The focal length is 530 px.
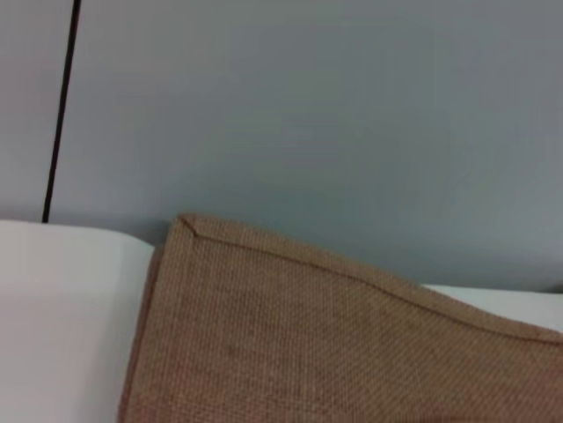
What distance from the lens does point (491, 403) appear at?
0.917 feet

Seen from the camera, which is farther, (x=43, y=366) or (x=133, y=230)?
(x=133, y=230)

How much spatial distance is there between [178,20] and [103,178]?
93 mm

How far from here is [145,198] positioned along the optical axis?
289mm

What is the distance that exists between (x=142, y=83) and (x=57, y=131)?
4.9 centimetres

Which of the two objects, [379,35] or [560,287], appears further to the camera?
[560,287]

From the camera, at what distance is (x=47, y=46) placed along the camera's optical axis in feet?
0.741

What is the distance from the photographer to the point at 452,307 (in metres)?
0.323

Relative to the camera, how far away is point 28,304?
0.790 feet

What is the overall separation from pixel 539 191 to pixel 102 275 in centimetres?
26.2

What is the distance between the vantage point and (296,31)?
238 mm

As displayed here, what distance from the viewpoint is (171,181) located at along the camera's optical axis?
28.4cm

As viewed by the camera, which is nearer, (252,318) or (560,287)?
(252,318)

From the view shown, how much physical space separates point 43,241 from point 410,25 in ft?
0.666

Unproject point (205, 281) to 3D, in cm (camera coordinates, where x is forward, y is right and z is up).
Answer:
(25.8, -3.4, -3.3)

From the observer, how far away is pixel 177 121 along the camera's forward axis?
0.856 feet

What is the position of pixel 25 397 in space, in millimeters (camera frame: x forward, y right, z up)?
(213, -98, -72)
